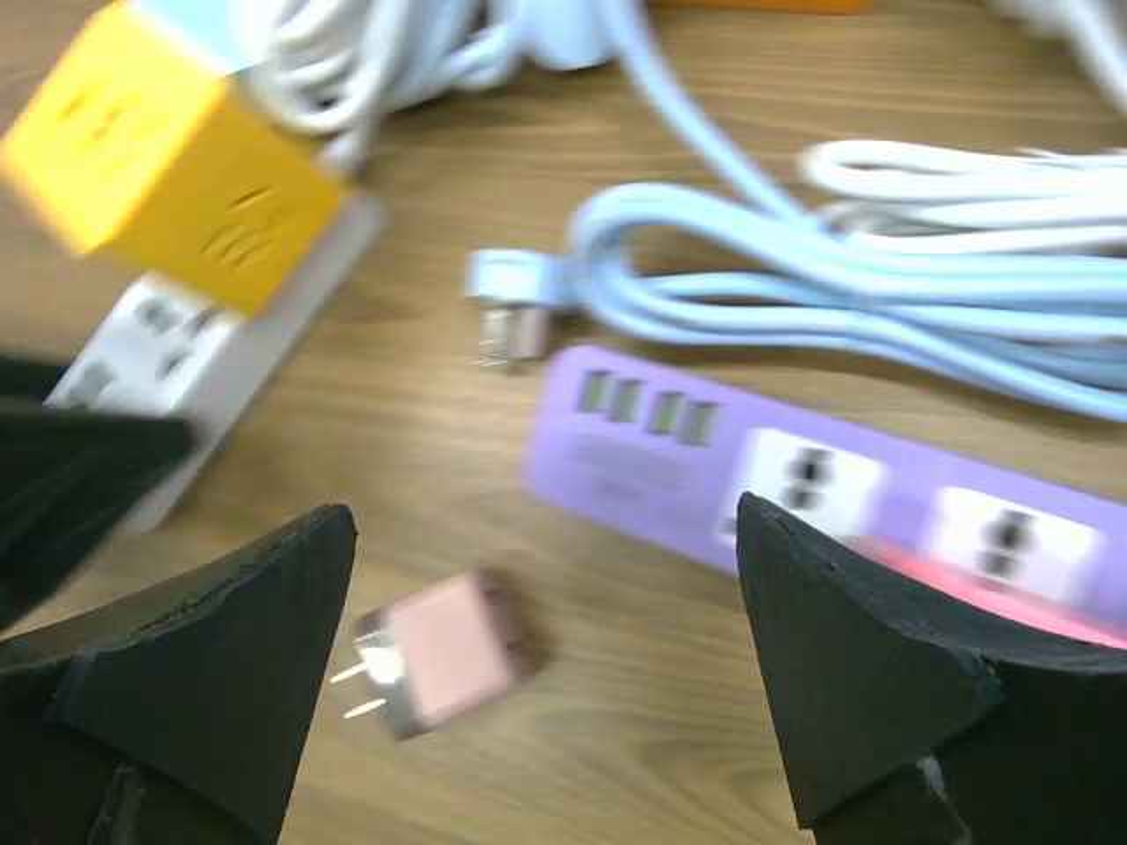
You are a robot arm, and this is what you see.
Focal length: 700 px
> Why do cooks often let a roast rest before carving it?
Resting helps the meat hold on to its juices, so less runs out when it is cut.
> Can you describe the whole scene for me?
Electrical items are spread out on a brown wooden surface, including power strips, bundled cords and a small plug-in piece with two metal prongs. A yellow-orange block sits near the top left, and light blue and white cords are looped toward the top and right. Dark gripper fingers reach in from the lower part of the view.
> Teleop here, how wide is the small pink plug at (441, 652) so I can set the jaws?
54 mm
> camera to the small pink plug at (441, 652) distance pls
211 mm
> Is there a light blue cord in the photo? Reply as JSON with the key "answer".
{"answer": "yes"}
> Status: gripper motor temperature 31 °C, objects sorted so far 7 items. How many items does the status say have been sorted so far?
The status says 7 items have been sorted so far.
